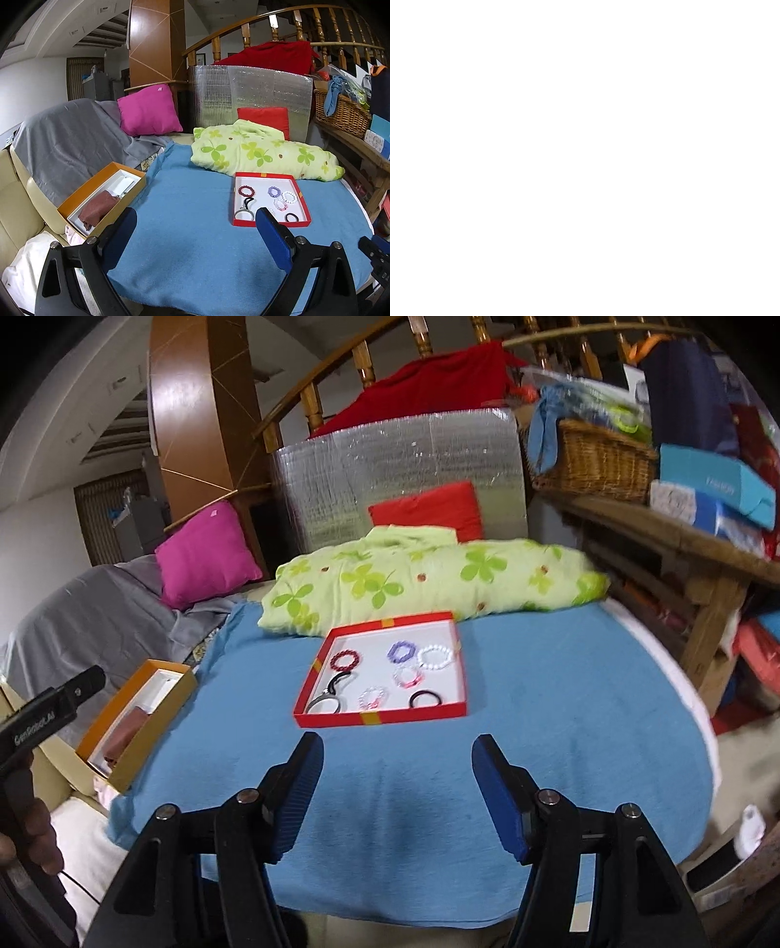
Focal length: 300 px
Operator: Is the spot at (x=233, y=578) nearer than 50 cm to the camera or not? Yes or no?
Robot: No.
Operator: Let me check the distance from the spot at (x=489, y=556) to the shallow red cardboard tray at (x=380, y=719). Give it in cm. Just the number.
Robot: 42.3
Operator: does the spot at (x=437, y=445) sit further than 40 cm away from the lens
Yes or no?
Robot: Yes.
Operator: Measure how far the spot at (x=222, y=601) and the spot at (x=357, y=904) are from each other. Give it in cm. Just the number.
Robot: 95.5
Operator: Depth reading at the shallow red cardboard tray at (x=380, y=719)? Give it in cm. Just the number.
Robot: 42.4
Operator: Work out how far the spot at (x=222, y=601) is from the camera's viewpoint. Give it in cm. Just the number.
Robot: 87.8
Operator: Tell me the distance from the viewpoint to the spot at (x=249, y=769). Give it in cm. Just the number.
Robot: 40.0
